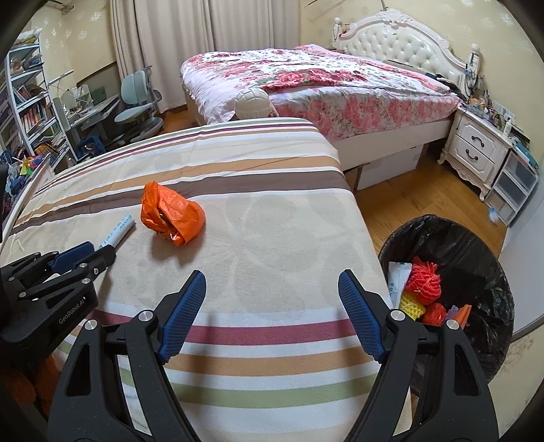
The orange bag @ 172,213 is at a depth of fourteen centimetres.
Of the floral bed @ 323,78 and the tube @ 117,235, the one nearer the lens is the tube.
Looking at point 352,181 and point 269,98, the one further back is point 352,181.
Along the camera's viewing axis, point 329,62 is one hundred four centimetres out.
